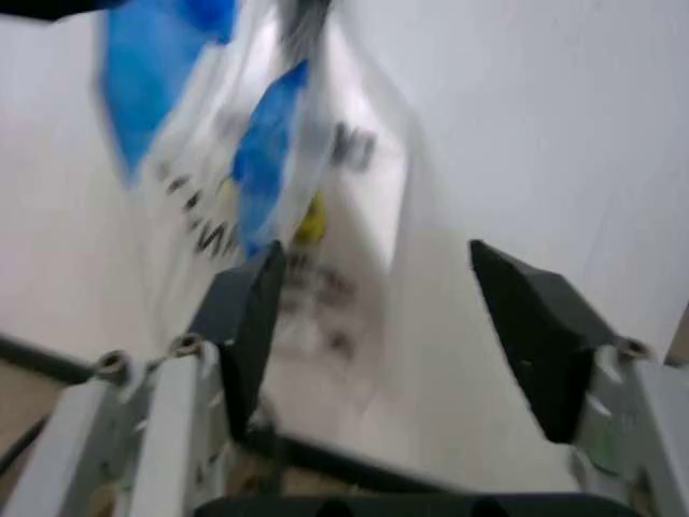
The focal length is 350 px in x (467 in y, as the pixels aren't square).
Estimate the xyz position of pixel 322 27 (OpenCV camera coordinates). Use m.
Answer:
(-0.021, -0.208, 0.412)

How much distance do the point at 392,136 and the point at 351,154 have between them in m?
0.051

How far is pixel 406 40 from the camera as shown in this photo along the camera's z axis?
41.7 centimetres

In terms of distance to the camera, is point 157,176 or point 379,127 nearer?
point 379,127

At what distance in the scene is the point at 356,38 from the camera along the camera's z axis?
425 mm

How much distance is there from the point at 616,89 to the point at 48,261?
2.922 feet

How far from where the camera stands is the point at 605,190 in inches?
16.12

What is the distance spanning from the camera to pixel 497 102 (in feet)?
1.351

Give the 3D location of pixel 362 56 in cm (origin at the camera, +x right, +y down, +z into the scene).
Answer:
(2.7, -18.7, 42.4)

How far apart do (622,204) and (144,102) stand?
0.496 metres

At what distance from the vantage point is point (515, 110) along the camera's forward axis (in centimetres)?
40.9

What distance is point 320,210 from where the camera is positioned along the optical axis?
0.456 metres

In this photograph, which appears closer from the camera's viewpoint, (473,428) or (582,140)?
(582,140)

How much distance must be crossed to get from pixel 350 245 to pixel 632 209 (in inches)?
13.25

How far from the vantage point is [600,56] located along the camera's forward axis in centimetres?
37.8

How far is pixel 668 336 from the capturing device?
0.435m

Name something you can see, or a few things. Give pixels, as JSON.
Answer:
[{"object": "bag", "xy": [258, 162]}]
